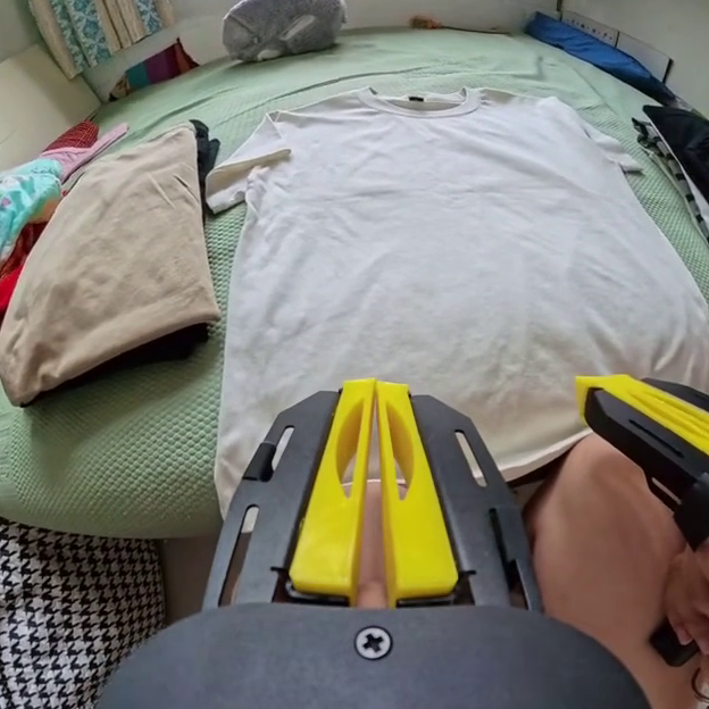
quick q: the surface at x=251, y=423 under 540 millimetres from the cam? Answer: Yes.
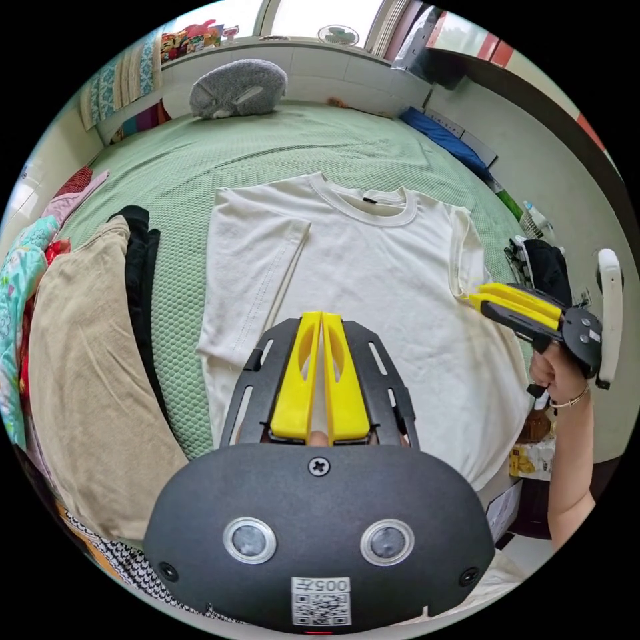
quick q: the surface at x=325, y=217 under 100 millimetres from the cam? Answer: No.
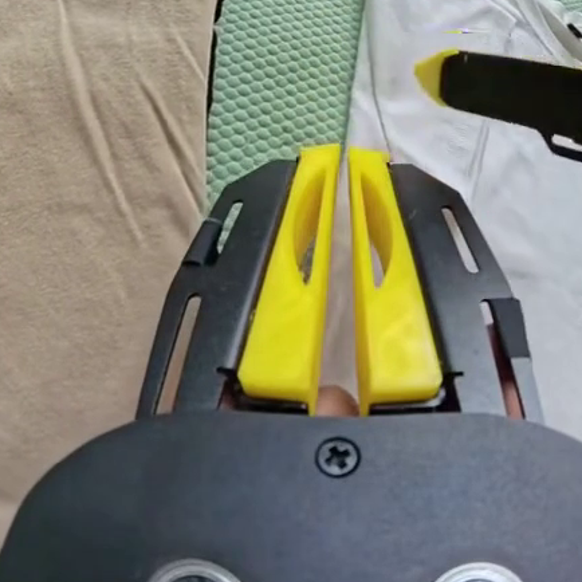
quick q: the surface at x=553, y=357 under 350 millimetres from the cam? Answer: Yes.
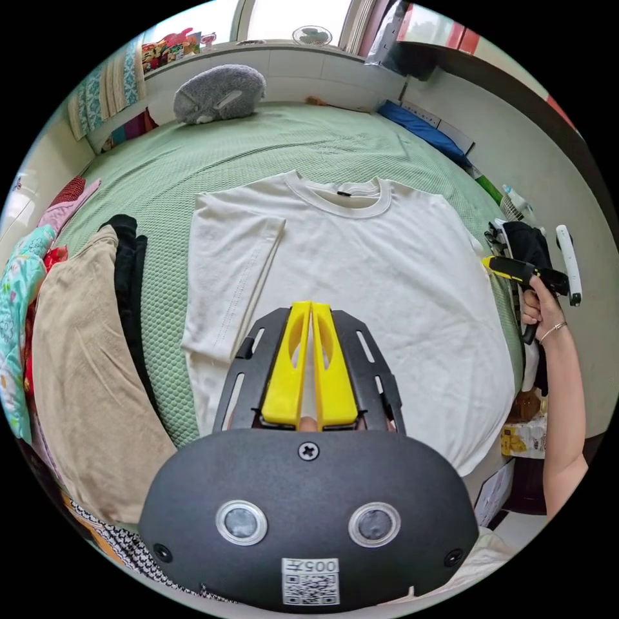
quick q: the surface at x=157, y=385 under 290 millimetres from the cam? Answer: Yes.
